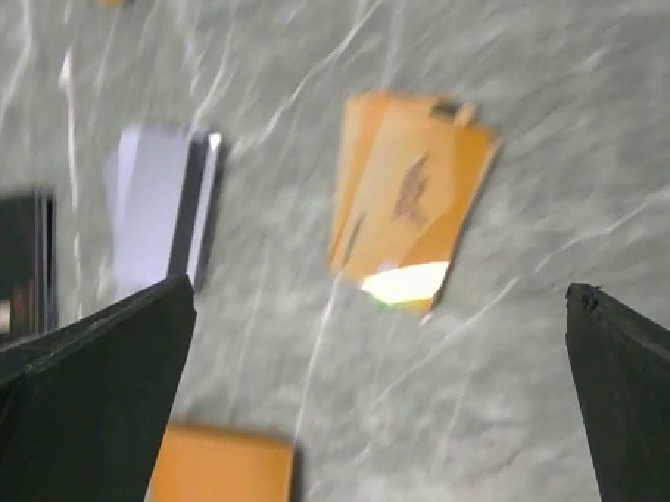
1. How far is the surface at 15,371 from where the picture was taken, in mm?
94 mm
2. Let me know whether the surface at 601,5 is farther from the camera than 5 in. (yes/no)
Yes
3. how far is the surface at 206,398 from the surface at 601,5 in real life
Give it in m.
0.273 m
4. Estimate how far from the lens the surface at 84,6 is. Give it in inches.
15.6 in
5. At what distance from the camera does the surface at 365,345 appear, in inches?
12.1 in
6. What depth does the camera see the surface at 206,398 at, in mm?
348 mm
